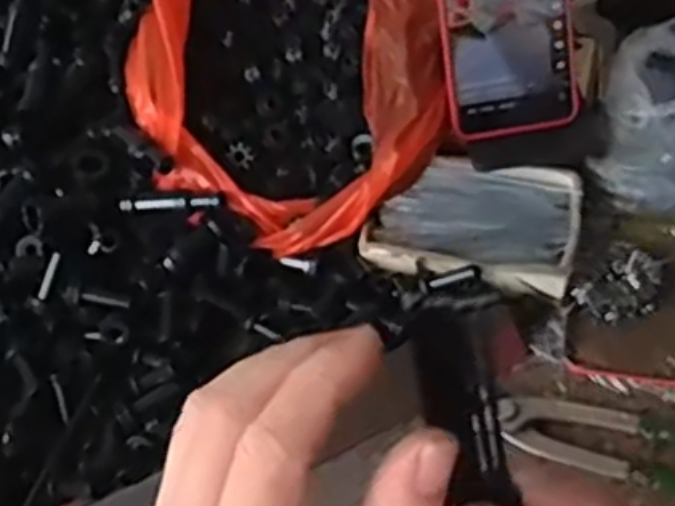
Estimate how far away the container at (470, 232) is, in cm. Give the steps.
Endpoints: (362, 228), (574, 262)
Real size ~ 13.4 cm
Apparent size = sqrt((574 - 362)**2 + (262 - 228)**2) = 215 px
Focal length ~ 940 px
Distance = focal length * real size / apparent size = 940 * 13.4 / 215 = 58.6 cm
